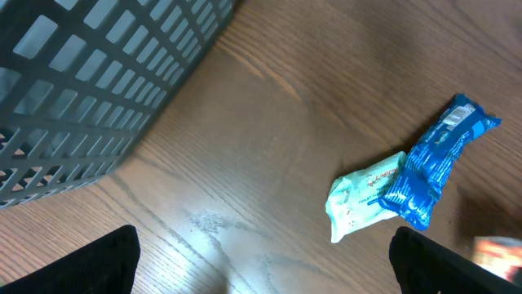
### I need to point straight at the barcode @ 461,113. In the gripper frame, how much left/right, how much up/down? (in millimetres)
right by 248 millimetres, down by 33 millimetres

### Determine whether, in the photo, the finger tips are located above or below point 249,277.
above

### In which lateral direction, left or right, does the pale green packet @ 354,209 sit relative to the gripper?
right

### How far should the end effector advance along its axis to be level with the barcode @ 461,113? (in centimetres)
24 centimetres

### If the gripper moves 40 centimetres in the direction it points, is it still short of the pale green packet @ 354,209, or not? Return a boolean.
false

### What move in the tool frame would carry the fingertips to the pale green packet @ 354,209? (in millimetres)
right by 113 millimetres, down by 140 millimetres, forward by 189 millimetres

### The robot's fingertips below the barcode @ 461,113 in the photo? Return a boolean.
true

